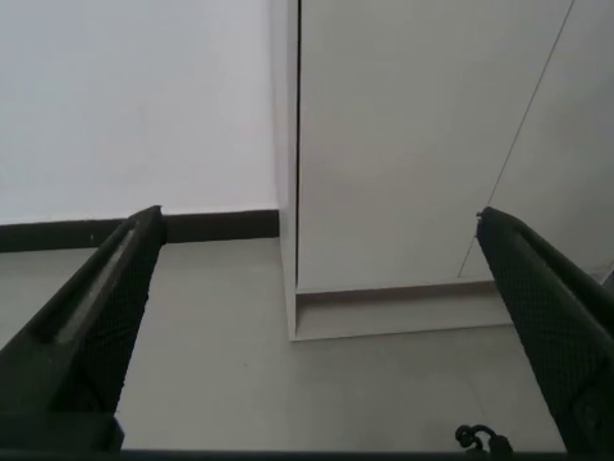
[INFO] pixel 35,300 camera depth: 78.0 centimetres.
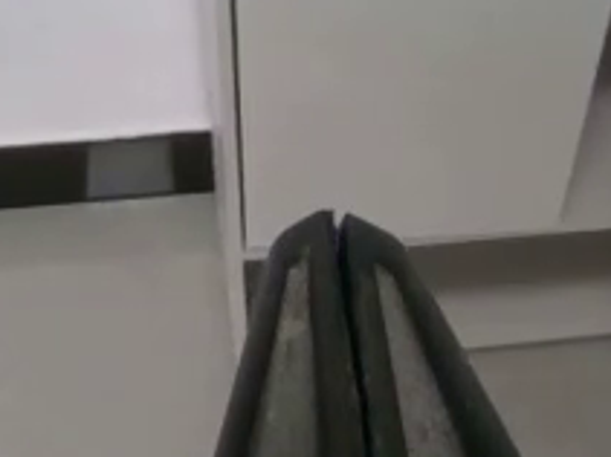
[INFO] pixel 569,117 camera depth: 72.7 centimetres.
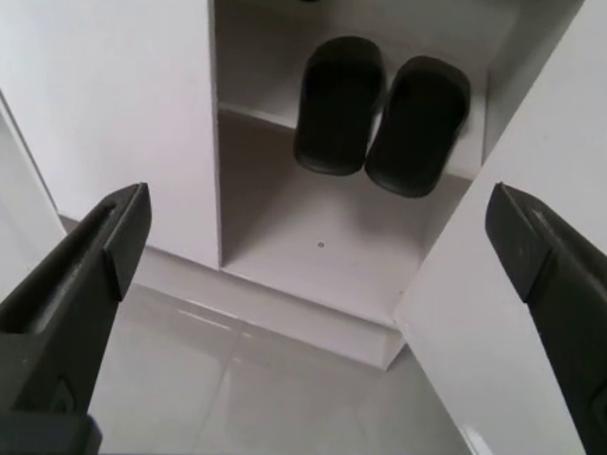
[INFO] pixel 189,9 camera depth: 34.2 centimetres.
